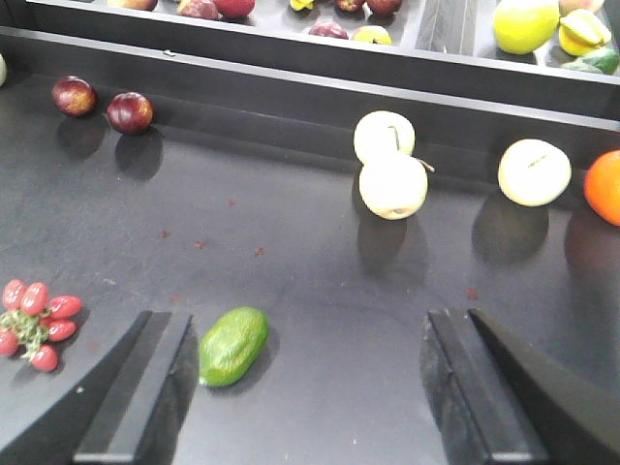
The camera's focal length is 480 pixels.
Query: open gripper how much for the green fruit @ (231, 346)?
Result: ~5.0 centimetres
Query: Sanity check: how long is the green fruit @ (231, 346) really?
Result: ~8.5 centimetres
